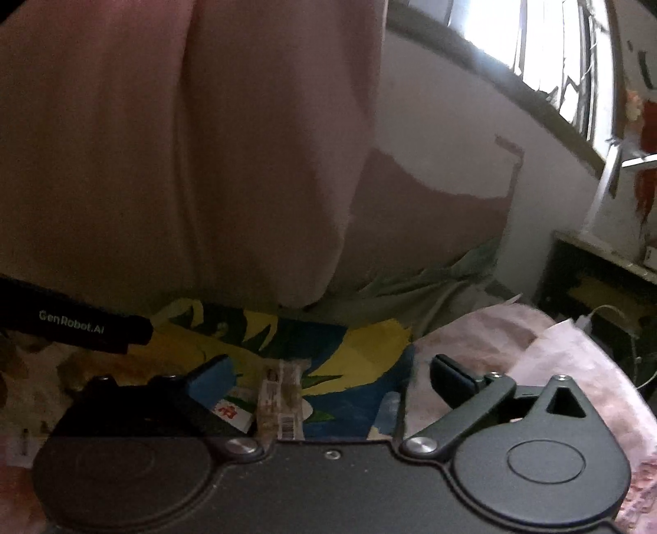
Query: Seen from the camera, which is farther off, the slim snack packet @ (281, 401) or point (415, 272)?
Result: Point (415, 272).
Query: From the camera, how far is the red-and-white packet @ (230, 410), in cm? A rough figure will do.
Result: About 25 cm.
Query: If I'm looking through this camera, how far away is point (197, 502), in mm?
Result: About 38 mm.
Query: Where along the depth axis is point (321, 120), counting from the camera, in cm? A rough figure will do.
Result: About 27 cm.
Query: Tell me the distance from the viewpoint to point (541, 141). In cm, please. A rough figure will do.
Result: About 52 cm.
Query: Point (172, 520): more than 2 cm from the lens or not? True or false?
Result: True.
